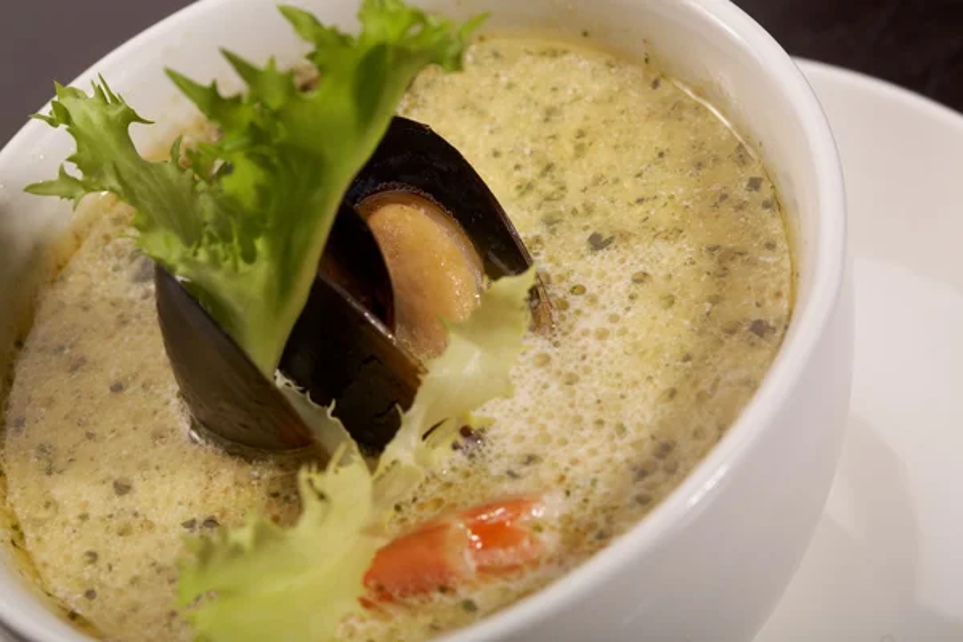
What's the camera depth reading for the shrimp, in millimetres? Number only.
=> 234
How far into the scene is pixel column 341, row 8, counting from the camera, in millimetres? Number only.
=> 311
Tell me: pixel column 297, row 145 or pixel column 710, row 275, which is nearer the camera?
=> pixel column 297, row 145
Give me the depth of pixel column 639, row 429. Give it in millimetres. Number only.
=> 244
For the log: distance between pixel column 341, row 8 and the shrimp at column 458, row 549, in millimetres? Number only.
=> 119
